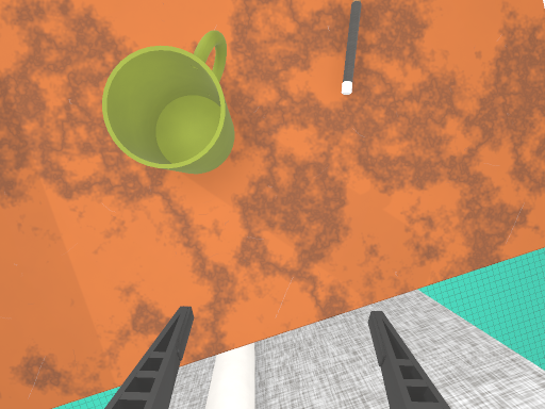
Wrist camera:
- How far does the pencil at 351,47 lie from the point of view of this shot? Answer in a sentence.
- It's about 30.6 cm away.
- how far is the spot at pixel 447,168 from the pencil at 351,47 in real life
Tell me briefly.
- Around 16.5 cm, point to point.
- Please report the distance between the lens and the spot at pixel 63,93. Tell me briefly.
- Estimated at 30.1 cm.
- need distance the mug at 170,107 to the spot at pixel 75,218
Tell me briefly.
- ~15.0 cm
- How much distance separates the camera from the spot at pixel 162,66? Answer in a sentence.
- I'd estimate 22.9 cm.
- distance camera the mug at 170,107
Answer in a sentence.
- That's 30.4 cm.
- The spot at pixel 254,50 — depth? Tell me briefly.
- Looks like 31.0 cm.
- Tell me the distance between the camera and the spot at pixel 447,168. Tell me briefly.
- 33.1 cm or so.
